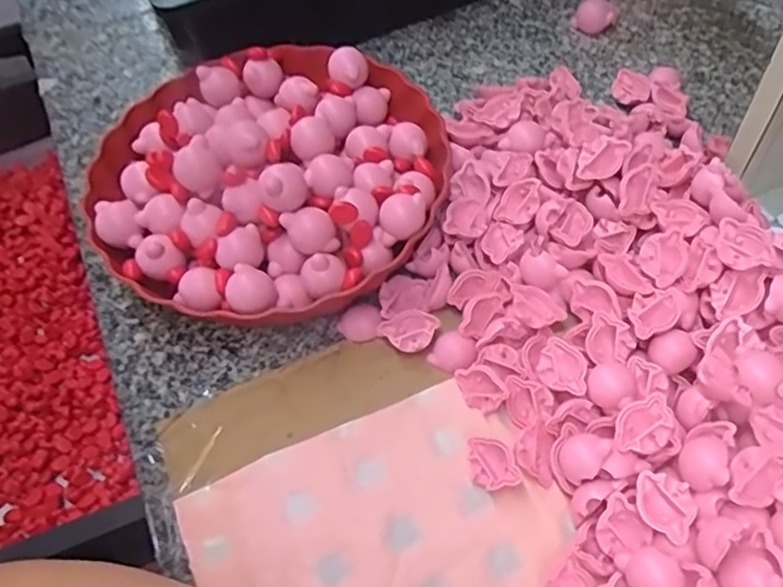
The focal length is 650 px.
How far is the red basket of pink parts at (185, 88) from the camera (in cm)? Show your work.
Opposite edges: (84, 185), (449, 185)
Real size ~ 25.1 cm
Size in pixels = 449 - 84 = 365 px
Depth = focal length * real size / size in pixels = 650 * 25.1 / 365 = 44.7 cm
